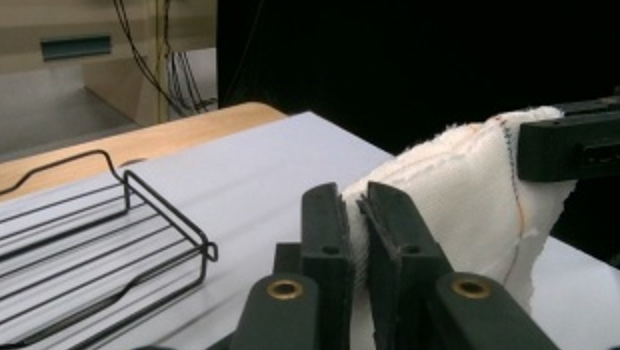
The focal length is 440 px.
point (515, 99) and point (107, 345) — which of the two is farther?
point (515, 99)

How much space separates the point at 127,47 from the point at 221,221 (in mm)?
1316

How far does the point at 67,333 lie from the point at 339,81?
4.451 feet

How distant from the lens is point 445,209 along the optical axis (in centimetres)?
14.3

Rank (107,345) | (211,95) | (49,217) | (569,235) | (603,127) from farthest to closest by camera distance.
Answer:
(211,95) > (569,235) > (49,217) > (107,345) > (603,127)

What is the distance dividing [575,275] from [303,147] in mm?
319

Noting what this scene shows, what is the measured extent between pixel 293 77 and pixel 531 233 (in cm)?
148.4

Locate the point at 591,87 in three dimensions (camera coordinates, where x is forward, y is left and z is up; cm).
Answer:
(99.7, -64.1, 20.1)

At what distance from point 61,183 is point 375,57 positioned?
113.8cm

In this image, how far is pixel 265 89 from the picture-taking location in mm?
1542

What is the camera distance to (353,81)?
1486 mm

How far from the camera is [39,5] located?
1245mm

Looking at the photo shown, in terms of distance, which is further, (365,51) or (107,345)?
(365,51)

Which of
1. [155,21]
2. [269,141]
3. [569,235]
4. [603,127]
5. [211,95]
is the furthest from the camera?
[211,95]

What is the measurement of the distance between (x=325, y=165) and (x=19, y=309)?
12.85 inches

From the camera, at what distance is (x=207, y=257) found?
12.14 inches

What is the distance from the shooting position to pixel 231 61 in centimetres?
145.3

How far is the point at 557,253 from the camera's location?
42.7cm

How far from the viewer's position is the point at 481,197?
156 millimetres

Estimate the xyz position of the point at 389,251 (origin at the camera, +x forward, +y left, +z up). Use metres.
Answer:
(0.069, -0.013, -0.012)

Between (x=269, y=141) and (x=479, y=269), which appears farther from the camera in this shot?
(x=269, y=141)

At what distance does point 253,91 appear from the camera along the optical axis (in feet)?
4.961

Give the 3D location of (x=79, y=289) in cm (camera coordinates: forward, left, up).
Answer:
(30.0, 16.3, -8.0)
